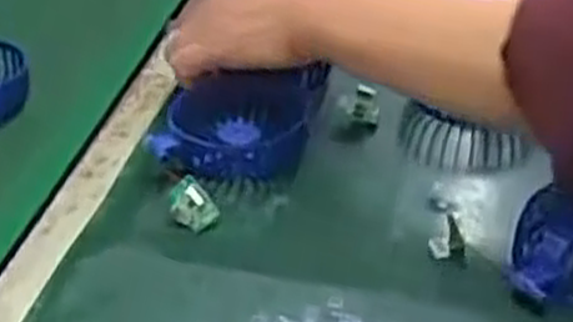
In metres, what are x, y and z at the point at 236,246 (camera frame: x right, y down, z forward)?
(-0.029, 0.050, 0.577)

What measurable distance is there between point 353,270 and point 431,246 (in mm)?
51

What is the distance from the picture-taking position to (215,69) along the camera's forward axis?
0.67 m

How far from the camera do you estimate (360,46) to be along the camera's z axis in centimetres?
58.6

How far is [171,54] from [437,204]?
21.2 centimetres

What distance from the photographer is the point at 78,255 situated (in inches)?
22.07

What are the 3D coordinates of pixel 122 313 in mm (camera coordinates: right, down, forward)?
(-88, 83, 527)

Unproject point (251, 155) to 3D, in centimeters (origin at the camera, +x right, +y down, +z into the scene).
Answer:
(-2.2, -0.4, 62.6)

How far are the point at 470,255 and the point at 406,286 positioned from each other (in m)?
0.05

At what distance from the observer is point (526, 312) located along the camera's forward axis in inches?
20.76

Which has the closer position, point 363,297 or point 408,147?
point 363,297

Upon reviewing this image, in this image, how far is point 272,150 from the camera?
615mm

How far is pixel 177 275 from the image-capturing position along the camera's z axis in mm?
555

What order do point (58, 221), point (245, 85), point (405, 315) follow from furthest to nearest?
point (245, 85)
point (58, 221)
point (405, 315)

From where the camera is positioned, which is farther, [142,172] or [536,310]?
[142,172]

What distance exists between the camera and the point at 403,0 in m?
0.59

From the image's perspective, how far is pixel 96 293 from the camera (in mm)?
536

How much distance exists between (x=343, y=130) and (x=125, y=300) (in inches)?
8.76

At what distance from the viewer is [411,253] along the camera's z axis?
1.893 feet

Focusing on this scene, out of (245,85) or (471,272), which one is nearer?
(471,272)

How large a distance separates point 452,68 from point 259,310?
0.553 ft

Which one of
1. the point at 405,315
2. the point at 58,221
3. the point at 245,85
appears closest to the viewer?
the point at 405,315

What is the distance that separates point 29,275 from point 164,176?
111mm
